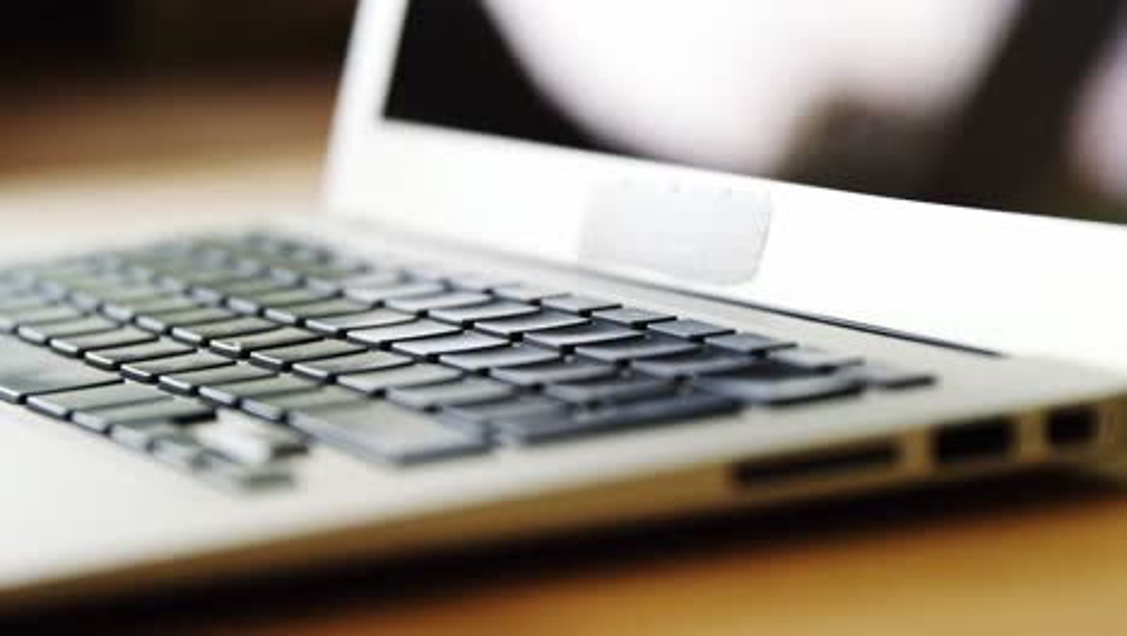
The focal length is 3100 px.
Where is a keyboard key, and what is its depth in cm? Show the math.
Location: (612, 417)
Edges: (497, 432), (738, 403)
Size in pixels = sqrt((738 - 497)^2 + (432 - 403)^2) = 243 px
True size ≈ 3.1 cm
Distance from the camera = focal length * true size / size in pixels = 3100 * 3.1 / 243 = 39.5 cm
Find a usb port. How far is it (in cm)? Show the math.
Location: (974, 442)
Edges: (933, 449), (1015, 434)
Size in pixels = sqrt((1015 - 933)^2 + (449 - 434)^2) = 83 px
True size ≈ 1.1 cm
Distance from the camera = focal length * true size / size in pixels = 3100 * 1.1 / 83 = 41.1 cm
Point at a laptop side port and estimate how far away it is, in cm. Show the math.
Location: (817, 466)
Edges: (733, 478), (897, 454)
Size in pixels = sqrt((897 - 733)^2 + (478 - 454)^2) = 166 px
True size ≈ 2.1 cm
Distance from the camera = focal length * true size / size in pixels = 3100 * 2.1 / 166 = 39.2 cm
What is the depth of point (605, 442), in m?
0.394
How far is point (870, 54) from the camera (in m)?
0.485
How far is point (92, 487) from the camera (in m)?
0.390
